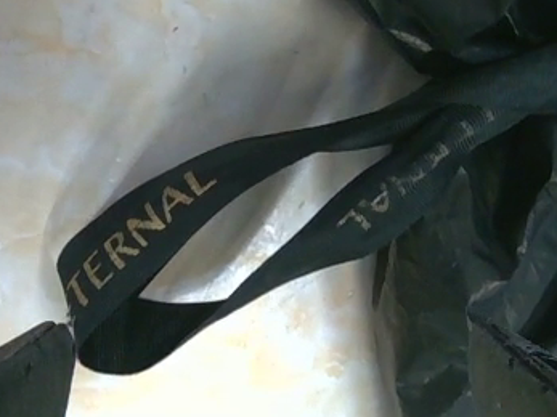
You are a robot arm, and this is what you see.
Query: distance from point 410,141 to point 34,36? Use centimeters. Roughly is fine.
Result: about 10 cm
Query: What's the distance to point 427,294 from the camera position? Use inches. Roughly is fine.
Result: about 8 in
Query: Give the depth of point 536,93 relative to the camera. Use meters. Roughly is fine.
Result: about 0.19 m
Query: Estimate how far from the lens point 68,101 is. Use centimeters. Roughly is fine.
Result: about 19 cm
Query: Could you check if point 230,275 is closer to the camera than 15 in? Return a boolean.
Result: true
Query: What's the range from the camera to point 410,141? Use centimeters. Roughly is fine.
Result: about 19 cm
